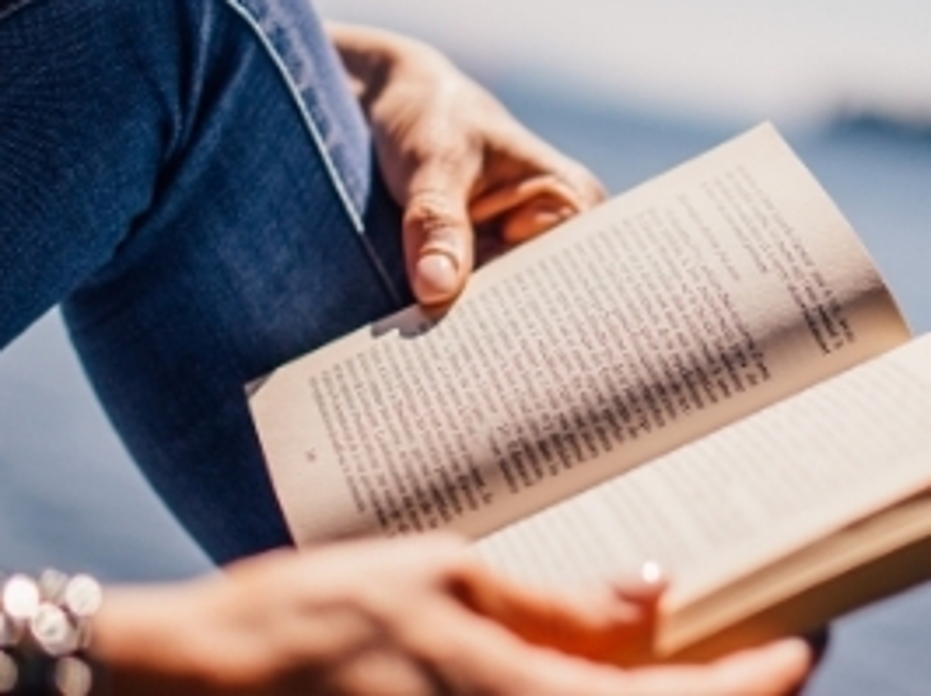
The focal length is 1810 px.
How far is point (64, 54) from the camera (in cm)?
49.8
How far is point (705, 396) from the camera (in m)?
0.499
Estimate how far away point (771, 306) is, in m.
0.507
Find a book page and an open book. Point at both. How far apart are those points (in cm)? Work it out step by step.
Book page: pixel (579, 351), depth: about 51.4 cm
Open book: pixel (677, 414), depth: about 49.8 cm
Gap across the image: about 3.2 cm
Depth gap = 51.4 - 49.8 = 1.6 cm
Total distance = sqrt(gap across the image^2 + depth gap^2) = sqrt(3.2^2 + 1.6^2) = 3.6 cm
